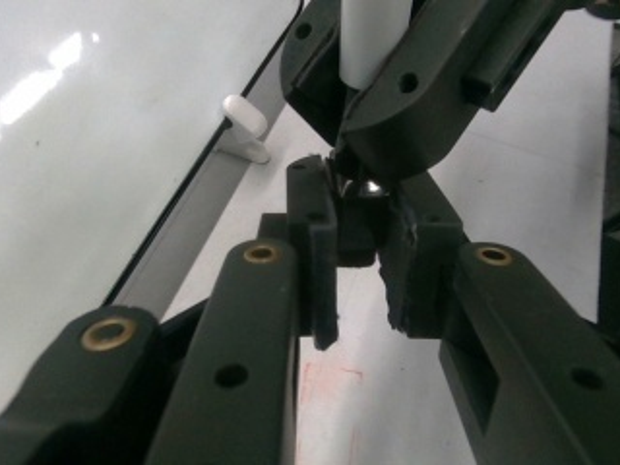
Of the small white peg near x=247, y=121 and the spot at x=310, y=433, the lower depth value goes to the spot at x=310, y=433.
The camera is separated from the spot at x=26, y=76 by 6.0 inches.
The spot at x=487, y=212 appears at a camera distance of 8.5 inches.
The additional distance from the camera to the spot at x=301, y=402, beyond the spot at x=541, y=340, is 4.4 inches.
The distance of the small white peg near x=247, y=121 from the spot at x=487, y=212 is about 5.1 inches.
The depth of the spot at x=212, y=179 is 8.7 inches.
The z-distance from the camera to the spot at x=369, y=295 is 7.6 inches.
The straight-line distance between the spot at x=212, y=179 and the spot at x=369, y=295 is 4.0 inches.
